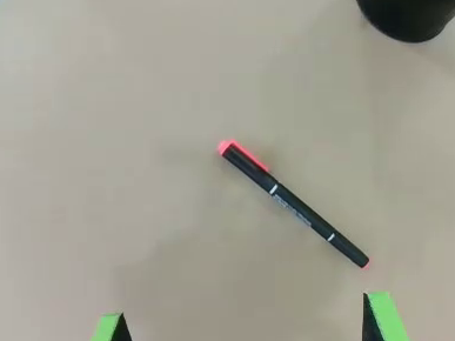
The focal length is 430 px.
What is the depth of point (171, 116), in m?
0.30
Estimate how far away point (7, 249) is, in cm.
30.7
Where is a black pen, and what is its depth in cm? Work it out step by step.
Pixel: (293, 205)
Edges: (221, 143), (368, 262)
Span in pixels = √((368 - 221)² + (262 - 143)²) = 189 px
Real span ≈ 13.5 cm
Depth = focal length × real span / span in pixels = 430 × 13.5 / 189 = 30.7 cm
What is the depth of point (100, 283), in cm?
30.5
